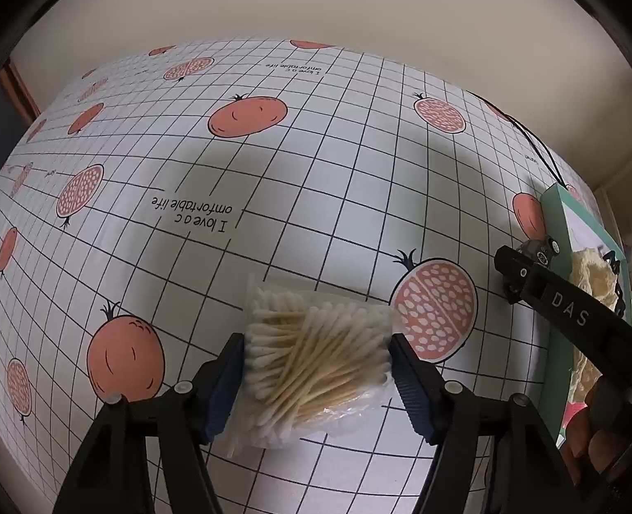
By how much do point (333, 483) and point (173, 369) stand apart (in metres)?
0.112

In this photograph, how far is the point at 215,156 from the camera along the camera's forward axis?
0.173 metres

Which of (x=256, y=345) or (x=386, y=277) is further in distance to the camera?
(x=386, y=277)

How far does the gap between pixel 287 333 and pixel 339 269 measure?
53 mm

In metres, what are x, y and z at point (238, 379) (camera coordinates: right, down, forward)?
(-0.033, 0.051, 0.094)

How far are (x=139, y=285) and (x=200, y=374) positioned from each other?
0.307 feet

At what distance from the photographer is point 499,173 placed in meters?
0.197

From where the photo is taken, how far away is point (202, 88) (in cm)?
21.4

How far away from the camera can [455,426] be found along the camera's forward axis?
0.170 ft

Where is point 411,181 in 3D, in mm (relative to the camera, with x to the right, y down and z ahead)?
(72, -58, 176)

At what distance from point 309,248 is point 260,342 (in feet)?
0.213

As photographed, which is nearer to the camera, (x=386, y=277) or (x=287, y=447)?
(x=287, y=447)

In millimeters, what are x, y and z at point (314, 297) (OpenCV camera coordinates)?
(-1, 19, 120)

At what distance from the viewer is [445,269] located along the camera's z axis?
0.496 ft

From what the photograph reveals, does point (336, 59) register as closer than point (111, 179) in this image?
No

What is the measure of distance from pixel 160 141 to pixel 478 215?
0.917 ft

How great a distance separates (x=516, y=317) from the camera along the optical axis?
0.142 m

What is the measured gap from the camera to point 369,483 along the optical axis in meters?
0.098

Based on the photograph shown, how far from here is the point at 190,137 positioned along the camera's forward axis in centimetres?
18.2

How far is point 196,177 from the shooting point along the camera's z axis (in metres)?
0.165

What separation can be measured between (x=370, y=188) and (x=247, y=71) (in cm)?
21.5

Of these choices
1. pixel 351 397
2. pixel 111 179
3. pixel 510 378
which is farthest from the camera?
pixel 111 179

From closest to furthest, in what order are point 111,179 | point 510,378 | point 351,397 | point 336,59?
point 351,397 → point 510,378 → point 111,179 → point 336,59
